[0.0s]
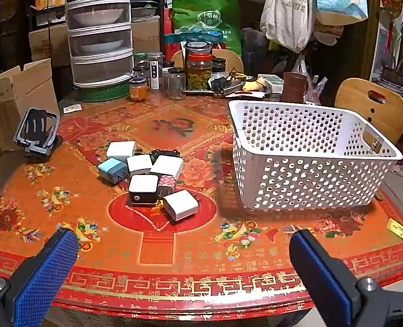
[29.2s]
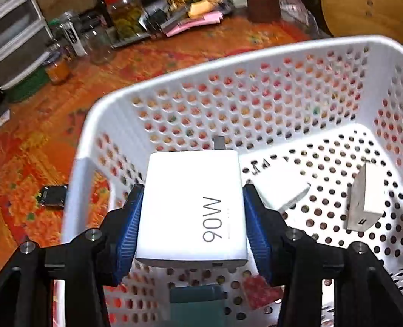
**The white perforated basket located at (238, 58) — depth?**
18.4 cm

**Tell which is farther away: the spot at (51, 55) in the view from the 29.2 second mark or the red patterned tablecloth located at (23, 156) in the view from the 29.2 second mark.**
the spot at (51, 55) in the view from the 29.2 second mark

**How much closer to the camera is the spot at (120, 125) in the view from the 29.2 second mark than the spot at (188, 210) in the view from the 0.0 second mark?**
19.4 cm

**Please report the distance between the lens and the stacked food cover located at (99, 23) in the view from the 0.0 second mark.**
72.0 cm

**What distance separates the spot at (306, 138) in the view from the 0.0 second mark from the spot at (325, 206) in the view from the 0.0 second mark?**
18.6 cm

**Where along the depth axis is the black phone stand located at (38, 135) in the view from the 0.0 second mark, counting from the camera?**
52.1 cm

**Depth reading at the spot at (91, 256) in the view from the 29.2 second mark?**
6.7 cm

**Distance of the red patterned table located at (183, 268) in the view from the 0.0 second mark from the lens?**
32.7 cm

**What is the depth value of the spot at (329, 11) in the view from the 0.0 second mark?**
81.9 cm

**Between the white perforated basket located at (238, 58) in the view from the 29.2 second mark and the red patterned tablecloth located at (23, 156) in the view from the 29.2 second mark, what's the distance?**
45.3 cm

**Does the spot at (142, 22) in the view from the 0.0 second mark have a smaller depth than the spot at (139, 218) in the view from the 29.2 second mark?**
nope

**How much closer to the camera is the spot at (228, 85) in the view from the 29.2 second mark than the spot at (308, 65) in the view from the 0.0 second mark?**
92.8 cm

